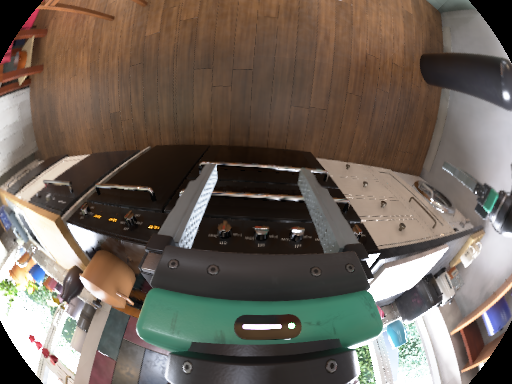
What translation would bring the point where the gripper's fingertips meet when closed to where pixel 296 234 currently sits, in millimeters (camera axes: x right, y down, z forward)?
(92, 117, 219)

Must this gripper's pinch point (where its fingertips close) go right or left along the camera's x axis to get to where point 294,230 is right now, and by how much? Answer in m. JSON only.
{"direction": "right", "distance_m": 0.088}

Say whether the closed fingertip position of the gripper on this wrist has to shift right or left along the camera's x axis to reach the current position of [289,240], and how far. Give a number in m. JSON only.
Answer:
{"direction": "right", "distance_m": 0.078}

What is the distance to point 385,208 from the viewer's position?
0.617 metres

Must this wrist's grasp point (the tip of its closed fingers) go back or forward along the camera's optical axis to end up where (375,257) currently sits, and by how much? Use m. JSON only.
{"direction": "forward", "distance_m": 0.196}

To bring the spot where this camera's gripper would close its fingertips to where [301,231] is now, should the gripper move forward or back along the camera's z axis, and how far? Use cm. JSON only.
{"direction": "forward", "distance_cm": 22.5}

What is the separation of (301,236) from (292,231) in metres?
0.025

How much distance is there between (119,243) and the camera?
1.122 ft

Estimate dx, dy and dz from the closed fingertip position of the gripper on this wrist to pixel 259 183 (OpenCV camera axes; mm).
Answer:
(10, -12, 449)

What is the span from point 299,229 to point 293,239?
2.8 centimetres

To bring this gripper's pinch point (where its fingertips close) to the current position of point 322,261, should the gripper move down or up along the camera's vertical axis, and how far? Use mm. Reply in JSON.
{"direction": "down", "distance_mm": 45}

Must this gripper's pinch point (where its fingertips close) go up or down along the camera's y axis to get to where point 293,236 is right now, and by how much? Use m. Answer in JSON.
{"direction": "down", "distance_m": 0.123}

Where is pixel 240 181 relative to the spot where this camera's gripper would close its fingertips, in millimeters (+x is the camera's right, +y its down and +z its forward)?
(-59, -20, 462)

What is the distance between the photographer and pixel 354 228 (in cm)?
40.8

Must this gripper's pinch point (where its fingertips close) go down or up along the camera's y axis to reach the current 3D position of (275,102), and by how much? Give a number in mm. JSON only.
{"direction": "up", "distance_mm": 539}

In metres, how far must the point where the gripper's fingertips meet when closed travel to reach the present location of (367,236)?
0.425

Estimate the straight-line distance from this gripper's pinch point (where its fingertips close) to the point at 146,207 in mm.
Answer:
442

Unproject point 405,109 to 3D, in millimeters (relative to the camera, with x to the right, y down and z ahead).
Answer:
(1200, -662, 901)

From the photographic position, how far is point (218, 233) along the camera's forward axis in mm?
388

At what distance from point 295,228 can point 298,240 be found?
0.100 ft
